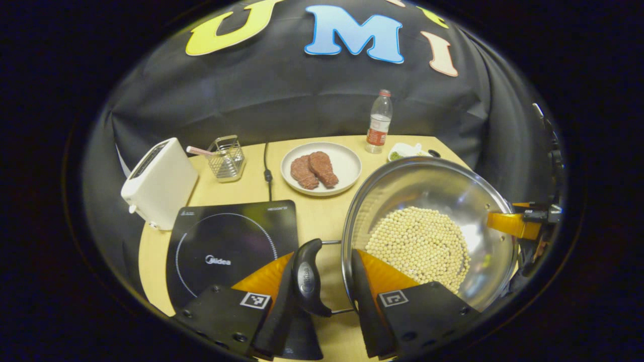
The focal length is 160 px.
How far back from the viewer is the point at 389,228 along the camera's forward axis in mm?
203

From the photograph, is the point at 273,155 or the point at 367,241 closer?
the point at 367,241

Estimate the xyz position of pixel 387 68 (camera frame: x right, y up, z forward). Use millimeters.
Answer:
(237, 466, 402)

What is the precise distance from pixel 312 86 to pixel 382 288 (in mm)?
570

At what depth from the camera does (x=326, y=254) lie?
26.6 centimetres

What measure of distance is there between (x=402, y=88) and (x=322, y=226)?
60.5cm

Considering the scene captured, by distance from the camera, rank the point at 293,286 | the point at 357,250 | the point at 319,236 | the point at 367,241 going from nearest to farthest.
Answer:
the point at 293,286 → the point at 357,250 → the point at 367,241 → the point at 319,236

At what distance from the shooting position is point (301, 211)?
1.132ft

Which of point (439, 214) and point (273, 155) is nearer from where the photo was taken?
point (439, 214)

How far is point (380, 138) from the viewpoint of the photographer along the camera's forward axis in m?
0.461

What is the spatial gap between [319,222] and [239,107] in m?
0.479

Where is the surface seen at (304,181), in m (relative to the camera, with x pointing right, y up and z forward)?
(-0.042, 0.002, 0.389)

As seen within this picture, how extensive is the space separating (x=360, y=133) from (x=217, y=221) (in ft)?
1.958

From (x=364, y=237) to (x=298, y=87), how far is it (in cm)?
51.2

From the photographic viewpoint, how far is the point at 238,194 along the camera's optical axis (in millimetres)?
378

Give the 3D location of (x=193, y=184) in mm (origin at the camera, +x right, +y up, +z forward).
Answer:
(-389, -8, 375)

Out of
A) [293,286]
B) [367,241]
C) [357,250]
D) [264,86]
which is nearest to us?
[293,286]

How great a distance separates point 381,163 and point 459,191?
293mm

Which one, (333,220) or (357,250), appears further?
(333,220)

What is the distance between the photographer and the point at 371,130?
0.461 meters

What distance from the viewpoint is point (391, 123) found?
0.564 metres

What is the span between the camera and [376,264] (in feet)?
0.358

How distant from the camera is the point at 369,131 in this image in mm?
473
